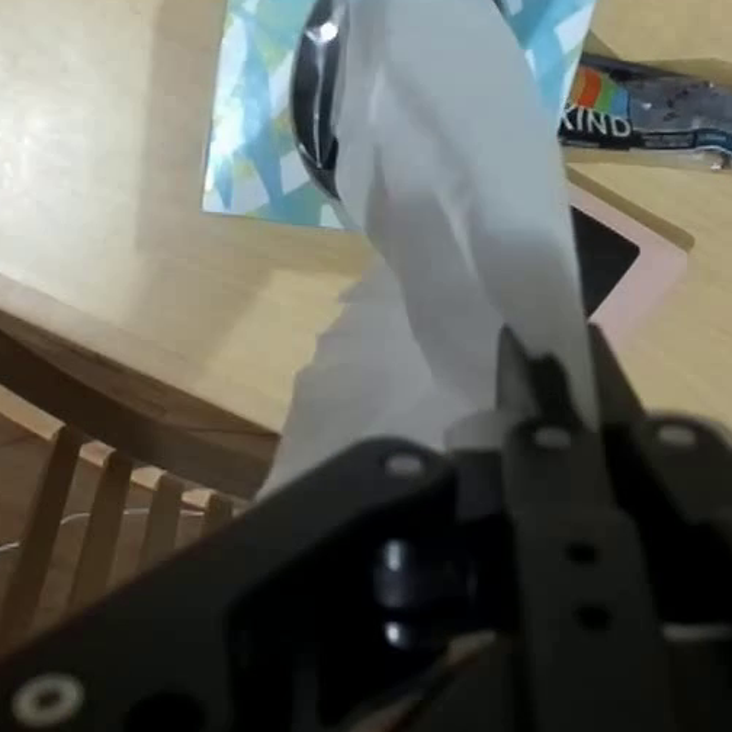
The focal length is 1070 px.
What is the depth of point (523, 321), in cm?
16.1
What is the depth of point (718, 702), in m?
0.088
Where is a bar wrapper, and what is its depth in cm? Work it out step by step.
Pixel: (648, 114)
Endpoints: (695, 166), (713, 82)
Apparent size = sqrt((713 - 695)^2 + (166 - 82)^2) = 86 px
Physical size ≈ 3.9 cm
Distance from the camera = focal length * physical size / apparent size = 1070 * 3.9 / 86 = 48.5 cm
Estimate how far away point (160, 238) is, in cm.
50.7
